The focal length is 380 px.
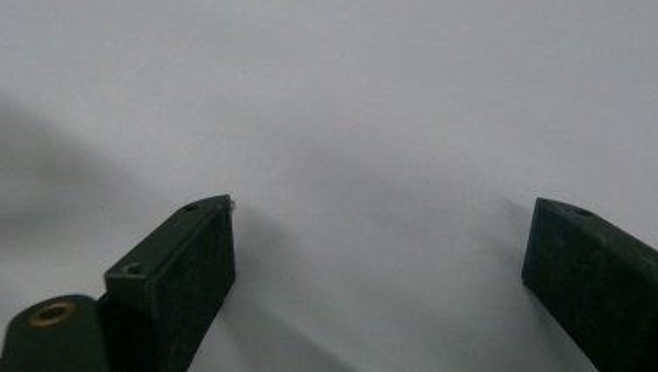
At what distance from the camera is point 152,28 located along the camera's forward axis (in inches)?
6.02

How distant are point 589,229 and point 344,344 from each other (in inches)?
2.33

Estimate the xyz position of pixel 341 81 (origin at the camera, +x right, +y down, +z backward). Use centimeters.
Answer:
(0.5, -3.8, -13.6)

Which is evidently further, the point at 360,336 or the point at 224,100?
the point at 224,100

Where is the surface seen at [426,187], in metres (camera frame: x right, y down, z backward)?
(0.030, 0.001, -0.114)

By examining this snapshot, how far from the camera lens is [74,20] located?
0.16 m

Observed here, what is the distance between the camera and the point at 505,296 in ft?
0.32

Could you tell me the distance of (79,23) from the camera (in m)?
0.15

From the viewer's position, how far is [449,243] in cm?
10.5

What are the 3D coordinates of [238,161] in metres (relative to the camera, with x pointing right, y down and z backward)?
(-0.028, -0.008, -0.120)

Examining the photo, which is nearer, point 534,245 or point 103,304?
point 103,304

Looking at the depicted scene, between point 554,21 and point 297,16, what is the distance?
0.10m

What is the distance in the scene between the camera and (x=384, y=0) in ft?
0.52

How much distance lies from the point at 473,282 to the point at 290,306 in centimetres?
4.9

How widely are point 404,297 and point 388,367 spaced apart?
17 millimetres

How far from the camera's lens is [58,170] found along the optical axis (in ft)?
0.40

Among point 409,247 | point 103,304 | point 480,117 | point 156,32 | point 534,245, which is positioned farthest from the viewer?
point 156,32

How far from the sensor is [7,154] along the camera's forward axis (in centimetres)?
12.4

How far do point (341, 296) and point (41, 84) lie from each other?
131mm

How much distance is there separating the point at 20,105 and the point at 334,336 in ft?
0.43

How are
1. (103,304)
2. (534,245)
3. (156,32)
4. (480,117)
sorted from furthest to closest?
1. (156,32)
2. (480,117)
3. (534,245)
4. (103,304)

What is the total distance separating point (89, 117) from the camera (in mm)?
131

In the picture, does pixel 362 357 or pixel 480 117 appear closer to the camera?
pixel 362 357
